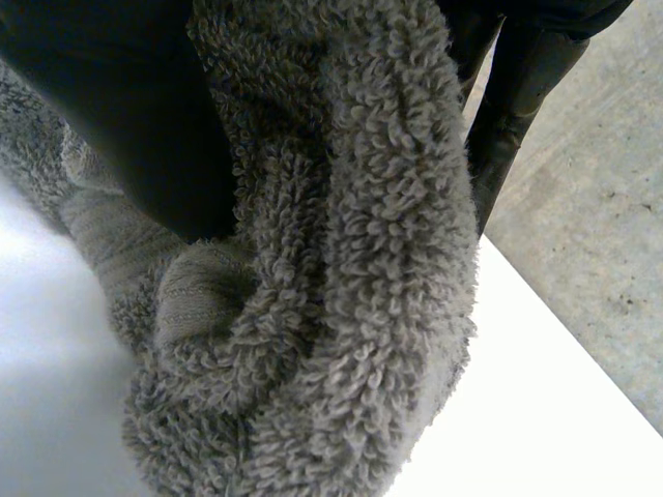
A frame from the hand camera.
How far apart are the spot at pixel [625, 246] and the spot at pixel [572, 133] in real space, point to point in cm? Leave out the unit. -> 16.5
Tell me the depth offset from the spot at pixel [559, 457] to the spot at pixel [625, 246]. (in cm) Leave out the unit. -> 25.6
What's the camera depth reading for the spot at pixel [614, 396] in cm? Leave out the unit. -> 45.2
Distance of the spot at pixel [604, 472] from camera < 20 cm? (yes/no) -> no
Find the depth of the spot at pixel [624, 87]. (in cm) Leave out the unit. -> 51.4
Please tell me the depth of the spot at pixel [645, 220] as seen from the camera. (in cm) Leave out the unit. -> 49.0
please estimate depth for the spot at pixel [572, 133]
(in cm) Leave out the unit. -> 54.7
